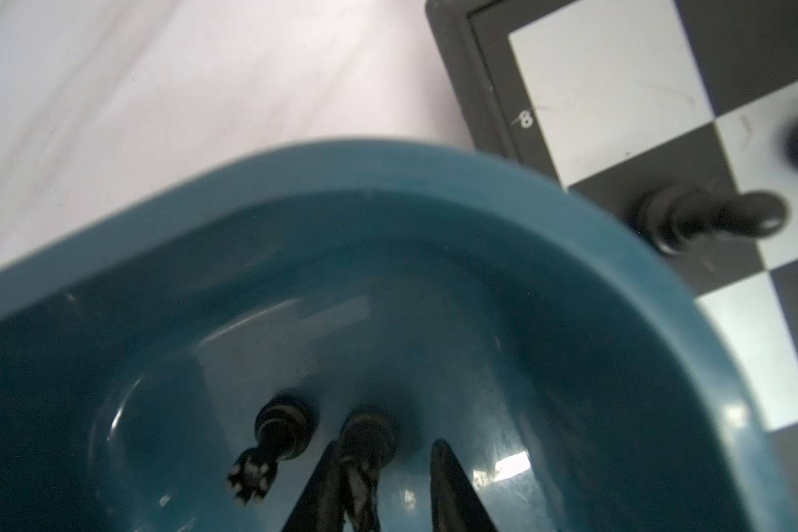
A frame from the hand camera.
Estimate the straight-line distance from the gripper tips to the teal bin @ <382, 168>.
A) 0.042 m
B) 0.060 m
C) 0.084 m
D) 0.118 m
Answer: C) 0.084 m
